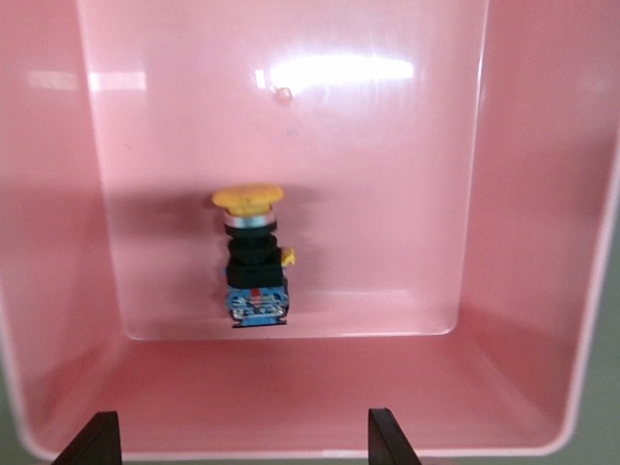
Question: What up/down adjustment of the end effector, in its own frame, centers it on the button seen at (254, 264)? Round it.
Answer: Up by 5 centimeters.

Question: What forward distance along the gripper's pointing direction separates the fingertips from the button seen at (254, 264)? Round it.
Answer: Approximately 9 centimeters.

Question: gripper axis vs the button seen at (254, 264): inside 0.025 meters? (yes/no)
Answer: No.

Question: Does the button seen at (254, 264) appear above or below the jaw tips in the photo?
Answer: Above.

